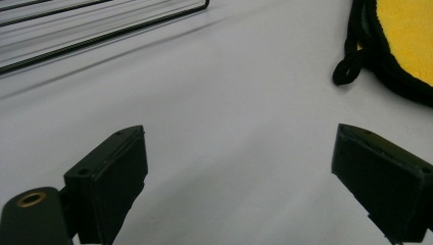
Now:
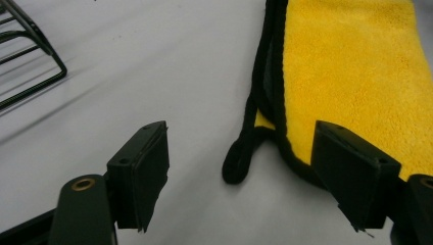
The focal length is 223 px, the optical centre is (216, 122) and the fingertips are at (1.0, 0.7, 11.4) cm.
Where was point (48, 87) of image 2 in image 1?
[192, 13]
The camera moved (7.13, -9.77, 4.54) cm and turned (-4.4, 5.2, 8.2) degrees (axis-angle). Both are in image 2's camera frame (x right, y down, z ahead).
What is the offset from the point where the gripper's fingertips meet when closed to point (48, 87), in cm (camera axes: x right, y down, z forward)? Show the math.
In image 1: (192, 13)
Lens distortion: small
Without the rotation = (192, 13) rotated by (4.4, -5.2, -8.2) degrees = (152, -5)
Disparity in x = 152 − 48 = 104 px
Pixels from centre = 152 − 216 = -64 px
Depth = (focal length × move right − pixels from centre × move ahead) ÷ disparity = (223 × 7.13 − (-64) × 4.54) ÷ 104 = (1589.99 − (-290.56)) ÷ 104 = 1880.55 ÷ 104 = 18.1 cm
Right of the camera ≈ -13.9 cm
Down from the camera ≈ -2.9 cm
From the fingertips = (right, down, depth) − fingertips = (-13.9, -2.9, 18.1) − (1.0, 0.7, 11.4) = (-14.9, -3.6, 6.7) cm
Between the fingers? no
